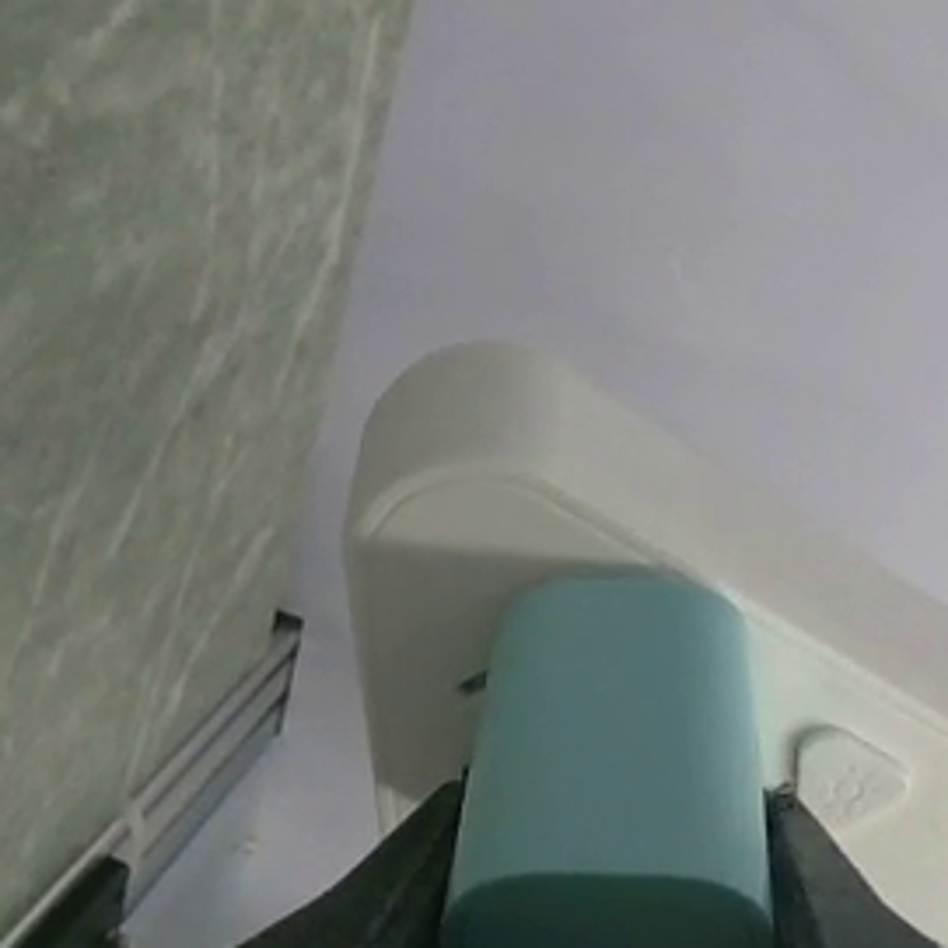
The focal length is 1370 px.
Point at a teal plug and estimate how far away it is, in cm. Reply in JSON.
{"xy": [610, 862], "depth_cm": 10.9}
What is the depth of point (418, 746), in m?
0.158
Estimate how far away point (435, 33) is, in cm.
57.1
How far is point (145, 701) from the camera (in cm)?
53.8
